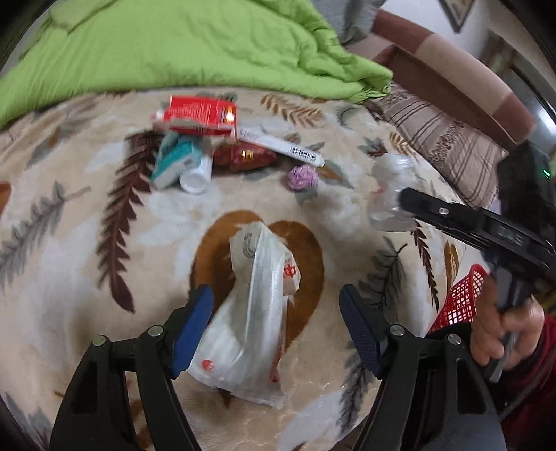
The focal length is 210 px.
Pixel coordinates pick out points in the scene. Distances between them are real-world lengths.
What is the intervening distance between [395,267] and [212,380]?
222mm

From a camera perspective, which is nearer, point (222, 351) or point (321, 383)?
point (222, 351)

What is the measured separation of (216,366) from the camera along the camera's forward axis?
0.343 ft

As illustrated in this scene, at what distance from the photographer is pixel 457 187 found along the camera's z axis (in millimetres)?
503

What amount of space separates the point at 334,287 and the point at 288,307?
49 millimetres

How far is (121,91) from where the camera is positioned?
0.859 feet

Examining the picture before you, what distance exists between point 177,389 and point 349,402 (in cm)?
13.6

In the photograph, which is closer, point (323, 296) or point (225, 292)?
point (225, 292)

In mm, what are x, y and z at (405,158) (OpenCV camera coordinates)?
(118, -67, 163)

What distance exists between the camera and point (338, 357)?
0.481ft

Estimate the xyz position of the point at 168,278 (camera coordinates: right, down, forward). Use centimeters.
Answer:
(-8.1, 3.5, 14.1)

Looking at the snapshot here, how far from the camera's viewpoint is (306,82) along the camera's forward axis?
468mm

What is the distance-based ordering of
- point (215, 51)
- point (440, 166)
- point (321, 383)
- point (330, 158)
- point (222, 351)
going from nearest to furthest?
point (222, 351)
point (321, 383)
point (330, 158)
point (215, 51)
point (440, 166)

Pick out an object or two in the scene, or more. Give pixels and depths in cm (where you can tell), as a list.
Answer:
- red mesh basket (462,298)
- red carton (202,115): 18.8 cm
- teal box (177,158): 16.8 cm
- white bottle (198,175): 18.4 cm
- dark red wrapper (247,156): 21.7 cm
- barcode (285,147): 23.6 cm

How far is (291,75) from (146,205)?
1.620 ft

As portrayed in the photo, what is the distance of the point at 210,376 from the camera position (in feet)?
0.339

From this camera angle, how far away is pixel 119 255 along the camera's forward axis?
0.134m

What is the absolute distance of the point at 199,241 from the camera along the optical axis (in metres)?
0.170
